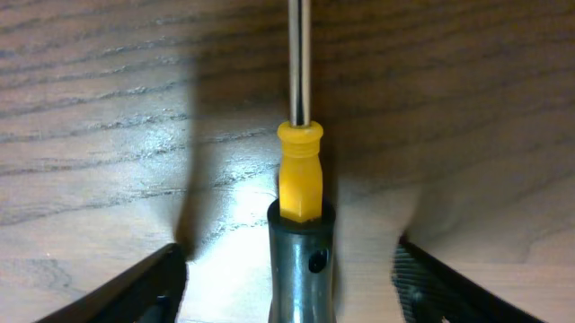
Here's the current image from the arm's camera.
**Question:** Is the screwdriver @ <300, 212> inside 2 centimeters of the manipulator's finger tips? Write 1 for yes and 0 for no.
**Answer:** 0

